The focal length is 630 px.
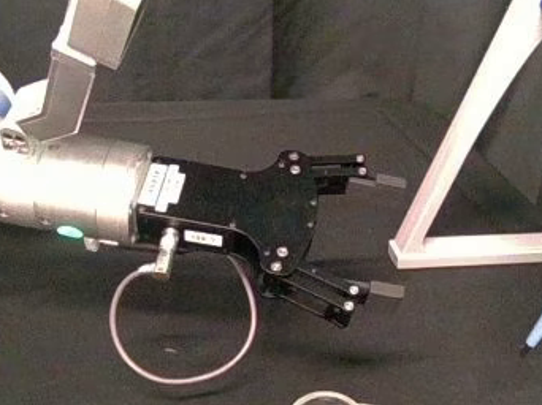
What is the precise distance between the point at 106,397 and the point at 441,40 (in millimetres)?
612

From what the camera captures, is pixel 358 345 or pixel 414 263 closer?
pixel 358 345

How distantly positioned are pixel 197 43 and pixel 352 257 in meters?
0.35

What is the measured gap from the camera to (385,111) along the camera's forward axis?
0.78 metres

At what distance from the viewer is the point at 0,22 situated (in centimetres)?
69.5

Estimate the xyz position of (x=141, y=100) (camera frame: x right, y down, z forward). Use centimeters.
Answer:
(-15.5, -12.1, 76.2)

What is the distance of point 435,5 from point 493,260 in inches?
14.91

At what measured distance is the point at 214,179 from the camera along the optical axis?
35.2 centimetres

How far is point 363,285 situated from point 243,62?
0.48 meters

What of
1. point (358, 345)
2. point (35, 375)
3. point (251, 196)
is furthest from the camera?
point (358, 345)

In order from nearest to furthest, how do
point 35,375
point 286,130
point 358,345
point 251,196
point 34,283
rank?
point 251,196
point 35,375
point 358,345
point 34,283
point 286,130

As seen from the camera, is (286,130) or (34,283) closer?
(34,283)

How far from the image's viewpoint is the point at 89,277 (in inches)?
18.24

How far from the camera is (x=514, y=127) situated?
828mm

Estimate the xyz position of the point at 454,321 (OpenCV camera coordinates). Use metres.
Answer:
(0.134, 0.088, 0.451)

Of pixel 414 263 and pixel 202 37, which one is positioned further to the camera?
pixel 202 37

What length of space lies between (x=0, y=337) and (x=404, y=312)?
0.922 feet

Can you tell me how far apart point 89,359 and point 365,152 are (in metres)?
0.39

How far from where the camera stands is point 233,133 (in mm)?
698

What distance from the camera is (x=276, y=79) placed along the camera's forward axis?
2.602ft

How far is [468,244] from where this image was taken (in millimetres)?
517

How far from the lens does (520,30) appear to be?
40.9 centimetres

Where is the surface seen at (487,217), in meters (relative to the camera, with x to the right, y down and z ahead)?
(0.201, 0.015, 0.579)
